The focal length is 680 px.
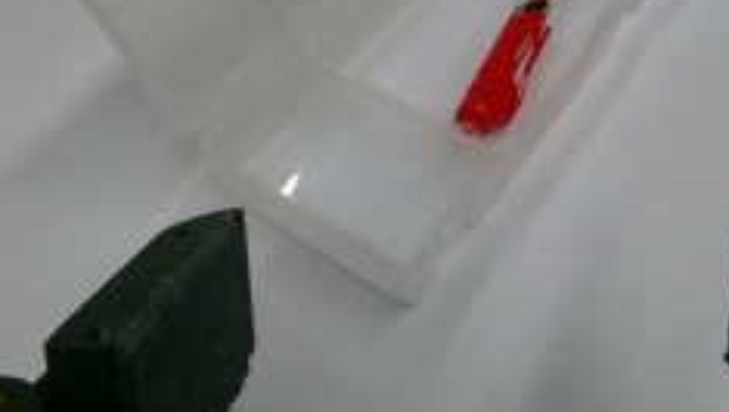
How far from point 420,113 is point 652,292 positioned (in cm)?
8.5

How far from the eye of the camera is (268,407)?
0.166m

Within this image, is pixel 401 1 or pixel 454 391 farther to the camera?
pixel 401 1

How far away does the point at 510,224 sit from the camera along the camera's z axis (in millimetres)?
187

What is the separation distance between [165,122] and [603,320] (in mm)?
144

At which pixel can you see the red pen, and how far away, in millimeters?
[532, 17], 214 millimeters

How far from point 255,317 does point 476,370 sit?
58 millimetres

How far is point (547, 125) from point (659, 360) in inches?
3.06

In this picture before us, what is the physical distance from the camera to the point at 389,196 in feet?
0.640

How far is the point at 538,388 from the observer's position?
0.162 meters

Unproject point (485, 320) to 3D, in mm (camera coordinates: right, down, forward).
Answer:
(32, 30, 172)

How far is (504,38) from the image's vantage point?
21.1 centimetres

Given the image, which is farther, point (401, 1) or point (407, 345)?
point (401, 1)

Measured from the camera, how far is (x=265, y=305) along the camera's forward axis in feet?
0.592

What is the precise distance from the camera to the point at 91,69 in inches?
9.15

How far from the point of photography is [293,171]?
0.667 ft

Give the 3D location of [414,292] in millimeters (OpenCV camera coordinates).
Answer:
(13, 23, 178)

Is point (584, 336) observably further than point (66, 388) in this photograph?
Yes

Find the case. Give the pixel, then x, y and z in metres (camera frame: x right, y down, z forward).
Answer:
(398, 196), at (0.010, -0.003, 0.195)
